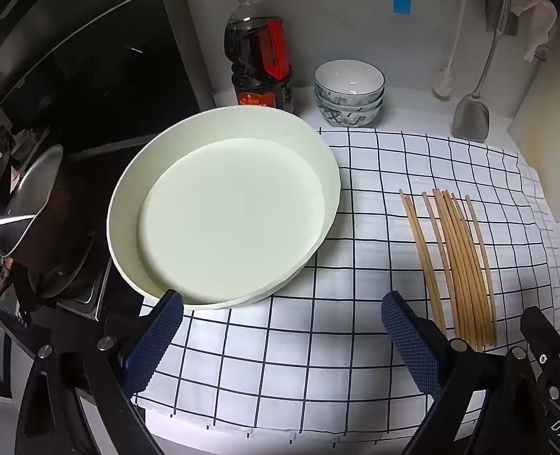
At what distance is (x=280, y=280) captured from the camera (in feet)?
0.68

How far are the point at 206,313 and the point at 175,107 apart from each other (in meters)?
0.36

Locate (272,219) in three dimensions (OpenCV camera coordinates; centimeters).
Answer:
(-0.9, -0.9, 30.4)

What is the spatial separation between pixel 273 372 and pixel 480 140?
0.53 m

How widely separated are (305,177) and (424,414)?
34.2 cm

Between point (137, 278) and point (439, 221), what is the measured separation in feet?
1.31

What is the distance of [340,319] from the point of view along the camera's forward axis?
0.849 feet

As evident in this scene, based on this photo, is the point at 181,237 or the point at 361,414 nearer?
the point at 361,414

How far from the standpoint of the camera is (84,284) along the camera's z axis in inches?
11.62

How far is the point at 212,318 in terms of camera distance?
271 millimetres

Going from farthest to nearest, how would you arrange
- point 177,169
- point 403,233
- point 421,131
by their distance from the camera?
1. point 421,131
2. point 177,169
3. point 403,233

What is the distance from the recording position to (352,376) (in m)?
0.23

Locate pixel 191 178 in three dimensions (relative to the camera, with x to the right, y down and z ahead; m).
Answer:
(-0.132, -0.073, 0.350)

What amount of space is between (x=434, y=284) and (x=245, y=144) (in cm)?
33.8

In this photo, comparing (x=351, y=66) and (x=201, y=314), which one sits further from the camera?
(x=351, y=66)

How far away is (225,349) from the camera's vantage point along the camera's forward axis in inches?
9.91

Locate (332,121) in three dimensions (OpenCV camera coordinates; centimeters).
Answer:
(8.8, -17.9, 38.6)

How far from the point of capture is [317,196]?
0.31 m

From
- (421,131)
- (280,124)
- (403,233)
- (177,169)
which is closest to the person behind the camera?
(403,233)

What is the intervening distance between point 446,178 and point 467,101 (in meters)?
0.17

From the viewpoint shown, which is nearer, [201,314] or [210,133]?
[201,314]

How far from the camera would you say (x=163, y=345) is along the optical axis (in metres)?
0.08

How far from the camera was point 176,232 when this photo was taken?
1.010 feet
